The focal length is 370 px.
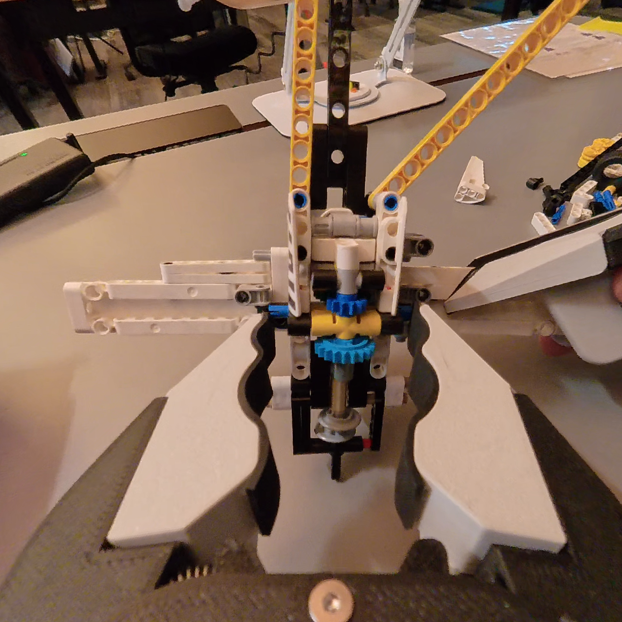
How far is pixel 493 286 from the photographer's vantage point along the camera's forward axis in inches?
6.05

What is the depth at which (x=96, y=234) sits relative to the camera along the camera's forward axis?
36.1 cm

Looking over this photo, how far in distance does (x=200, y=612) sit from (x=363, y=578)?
2.2 centimetres

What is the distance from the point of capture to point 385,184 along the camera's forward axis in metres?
0.14

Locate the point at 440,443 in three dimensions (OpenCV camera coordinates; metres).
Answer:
(0.028, 0.029, 0.075)

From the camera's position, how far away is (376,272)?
128 millimetres

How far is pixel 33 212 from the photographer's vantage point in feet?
1.32

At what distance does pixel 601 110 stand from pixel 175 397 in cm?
55.9

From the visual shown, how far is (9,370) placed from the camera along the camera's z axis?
0.25 metres

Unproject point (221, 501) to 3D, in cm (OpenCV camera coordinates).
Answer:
(-1.6, 3.5, 6.5)

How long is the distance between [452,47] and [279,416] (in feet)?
2.35

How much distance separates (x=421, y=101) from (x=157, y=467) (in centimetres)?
54.3

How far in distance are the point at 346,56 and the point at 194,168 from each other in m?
0.34

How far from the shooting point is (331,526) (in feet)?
0.52

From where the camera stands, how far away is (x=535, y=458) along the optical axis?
70 millimetres

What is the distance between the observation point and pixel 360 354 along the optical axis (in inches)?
4.98

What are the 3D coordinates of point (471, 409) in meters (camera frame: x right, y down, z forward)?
(0.038, 0.024, 0.084)
